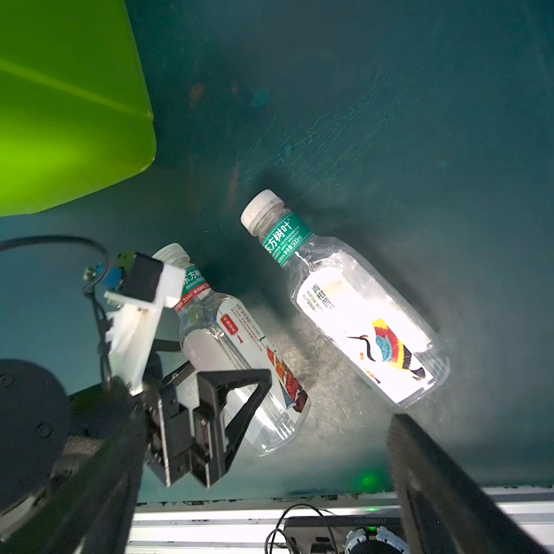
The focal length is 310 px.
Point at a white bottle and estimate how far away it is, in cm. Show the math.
Position in the image: (337, 287)
Opposite edges: (313, 321), (372, 266)
Apparent size = √((372 − 313)² + (321 − 266)²) = 81 px
Real size ≈ 6.4 cm
Distance = focal length × real size ÷ apparent size = 310 × 6.4 ÷ 81 = 24.5 cm
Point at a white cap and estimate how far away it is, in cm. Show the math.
Position in the image: (266, 199)
Opposite edges: (244, 226), (274, 193)
Apparent size = √((274 − 244)² + (226 − 193)²) = 45 px
Real size ≈ 3.8 cm
Distance = focal length × real size ÷ apparent size = 310 × 3.8 ÷ 45 = 26.2 cm
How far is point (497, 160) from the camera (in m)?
0.25
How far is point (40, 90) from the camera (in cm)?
20.6
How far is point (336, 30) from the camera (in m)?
0.27
